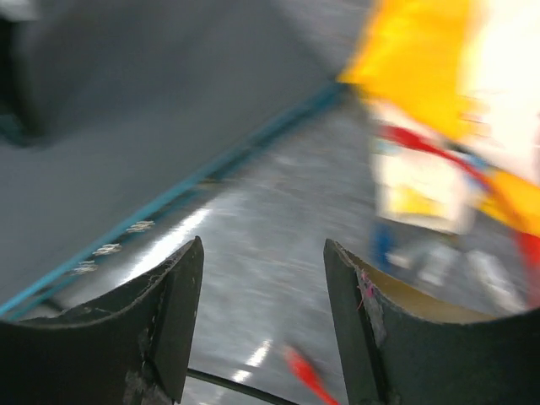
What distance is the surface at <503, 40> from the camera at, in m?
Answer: Maybe 0.266 m.
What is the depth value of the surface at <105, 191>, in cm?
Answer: Looks like 29.7 cm.
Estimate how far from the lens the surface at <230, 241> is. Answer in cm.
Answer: The depth is 32.3 cm.
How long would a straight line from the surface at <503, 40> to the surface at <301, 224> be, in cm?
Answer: Best guess: 22.6 cm.
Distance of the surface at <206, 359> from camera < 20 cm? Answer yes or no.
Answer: no
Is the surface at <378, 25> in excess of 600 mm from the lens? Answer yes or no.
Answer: no
